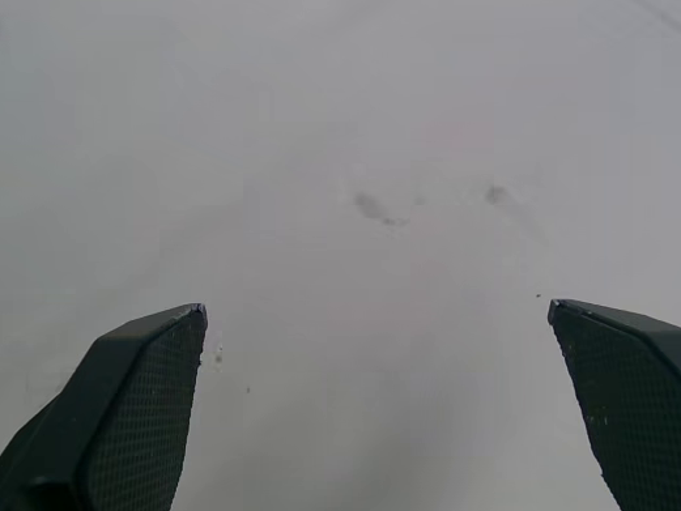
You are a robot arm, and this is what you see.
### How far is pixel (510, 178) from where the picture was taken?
8.6in

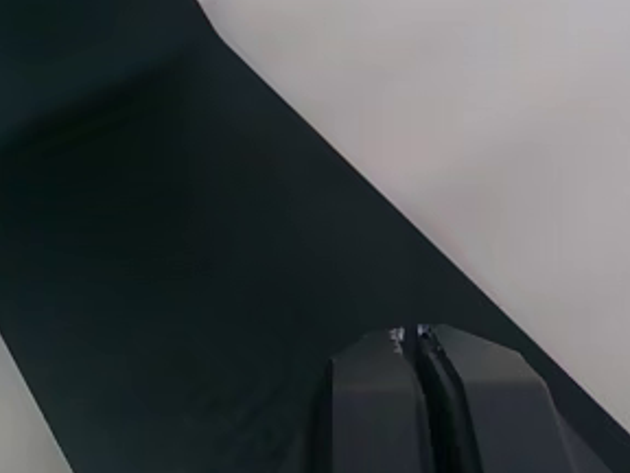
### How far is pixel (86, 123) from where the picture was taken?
5.0in

